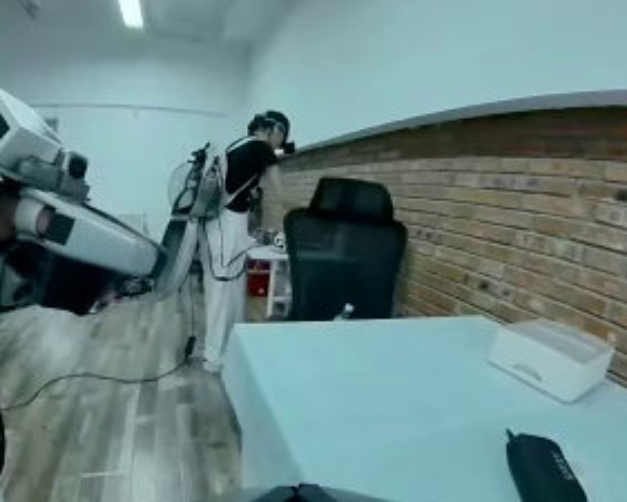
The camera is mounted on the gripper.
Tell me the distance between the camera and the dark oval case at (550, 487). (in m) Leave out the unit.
0.25
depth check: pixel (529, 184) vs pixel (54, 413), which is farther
pixel (54, 413)
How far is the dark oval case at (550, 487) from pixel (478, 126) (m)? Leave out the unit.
1.23
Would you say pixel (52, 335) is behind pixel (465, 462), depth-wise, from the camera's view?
Yes.
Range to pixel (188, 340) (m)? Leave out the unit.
2.17
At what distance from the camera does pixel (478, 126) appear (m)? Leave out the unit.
1.19
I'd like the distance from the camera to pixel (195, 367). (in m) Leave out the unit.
1.93
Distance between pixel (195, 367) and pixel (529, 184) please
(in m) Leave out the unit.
1.94
